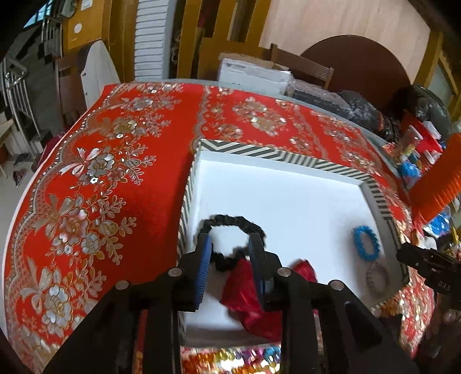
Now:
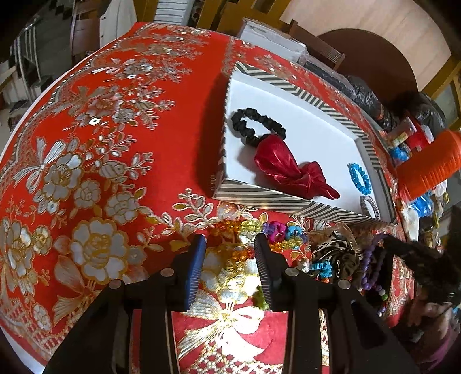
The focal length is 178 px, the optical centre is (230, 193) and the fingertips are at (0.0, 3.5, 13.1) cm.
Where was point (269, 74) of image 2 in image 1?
[244, 144]
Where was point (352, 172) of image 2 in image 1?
[358, 242]
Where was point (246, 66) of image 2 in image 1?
[214, 141]
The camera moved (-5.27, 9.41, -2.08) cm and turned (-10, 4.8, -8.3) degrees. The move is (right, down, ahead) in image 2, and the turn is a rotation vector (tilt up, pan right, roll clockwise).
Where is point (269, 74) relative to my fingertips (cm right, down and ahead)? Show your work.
Same point in image 1: (244, 144)
Lens distortion: too large to triangulate
Depth by eye ≈ 23.7 cm
Right of the camera ≈ 6.3 cm
Down from the camera ≈ -19.5 cm
Offset = (right, down, depth) − fingertips = (6.3, -19.5, 23.7) − (0.0, 3.5, 13.1) = (6.3, -23.0, 10.6) cm
Would the fingertips close on that exact spot? no
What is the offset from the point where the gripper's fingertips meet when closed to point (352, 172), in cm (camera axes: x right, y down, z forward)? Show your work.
Same point in image 1: (358, 242)
Lens distortion: too large to triangulate
Depth by eye ≈ 25.5 cm
Right of the camera ≈ 21.3 cm
Down from the camera ≈ -3.7 cm
Offset = (right, down, depth) − fingertips = (21.3, -3.7, 25.5) − (0.0, 3.5, 13.1) = (21.3, -7.2, 12.4) cm
Would the fingertips close on that exact spot? no
